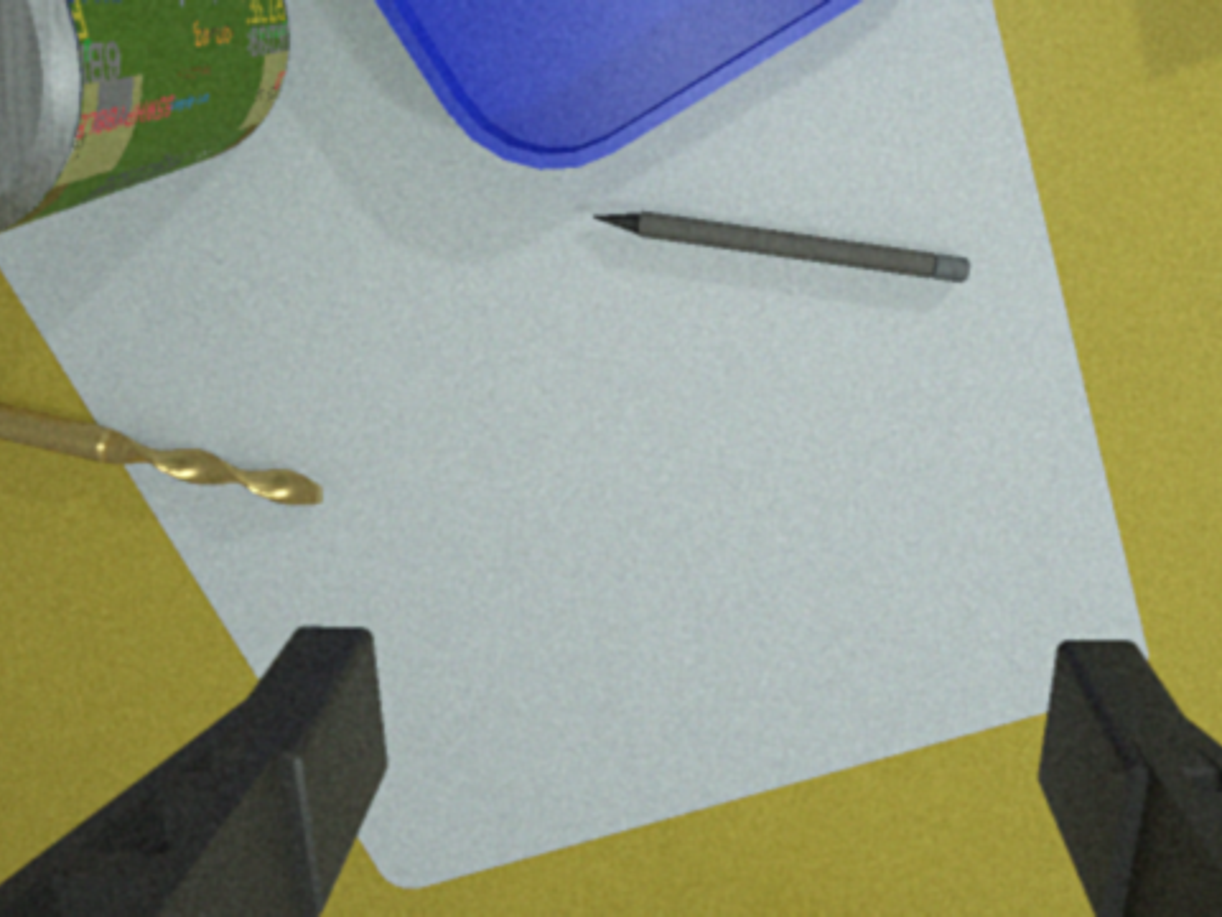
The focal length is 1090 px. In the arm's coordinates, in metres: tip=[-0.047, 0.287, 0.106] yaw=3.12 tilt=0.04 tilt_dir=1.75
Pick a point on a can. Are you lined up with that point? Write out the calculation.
Can: at (62, 103)
Going straight down, the gripper lands at: (713, 267)
Error right in the image ≈ -0.113 m
Error up in the image ≈ 0.054 m
Image right, in the arm's axes = (cos(yaw), sin(yaw)) = (cos(3.12), sin(3.12)) = (-1.000, 0.022)
Image up, in the arm's axes = (-sin(yaw), cos(yaw)) = (-0.022, -1.000)
Move = error right × image right + error up × image up = -0.113 × (-1.000, 0.022) + 0.054 × (-0.022, -1.000) = (0.112, -0.056) m
Goal = tip + move = (-0.047, 0.287) + (0.112, -0.056) = (0.065, 0.231) m
Length of the move = √(0.112² + (-0.056)²) = 0.125 m
Lined up (within 0.02 m)? 0.125 ≥ 0.02, so no
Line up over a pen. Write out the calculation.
Pen: at (793, 245)
Going straight down, the gripper lands at: (713, 267)
Error right in the image ≈ 0.022 m
Error up in the image ≈ 0.007 m
Image right, in the arm's axes = (cos(yaw), sin(yaw)) = (cos(3.12), sin(3.12)) = (-1.000, 0.022)
Image up, in the arm's axes = (-sin(yaw), cos(yaw)) = (-0.022, -1.000)
Move = error right × image right + error up × image up = 0.022 × (-1.000, 0.022) + 0.007 × (-0.022, -1.000) = (-0.022, -0.007) m
Goal = tip + move = (-0.047, 0.287) + (-0.022, -0.007) = (-0.069, 0.280) m
Length of the move = √((-0.022)² + (-0.007)²) = 0.023 m
Lined up to begin with (within 0.02 m)? 0.023 ≥ 0.02, so no
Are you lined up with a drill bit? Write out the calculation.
Drill bit: at (110, 447)
Going straight down, the gripper lands at: (713, 267)
Error right in the image ≈ -0.178 m
Error up in the image ≈ -0.055 m
Image right, in the arm's axes = (cos(yaw), sin(yaw)) = (cos(3.12), sin(3.12)) = (-1.000, 0.022)
Image up, in the arm's axes = (-sin(yaw), cos(yaw)) = (-0.022, -1.000)
Move = error right × image right + error up × image up = -0.178 × (-1.000, 0.022) + (-0.055) × (-0.022, -1.000) = (0.179, 0.051) m
Goal = tip + move = (-0.047, 0.287) + (0.179, 0.051) = (0.132, 0.338) m
Length of the move = √(0.179² + 0.051²) = 0.186 m
Lined up (within 0.02 m)? 0.186 ≥ 0.02, so no
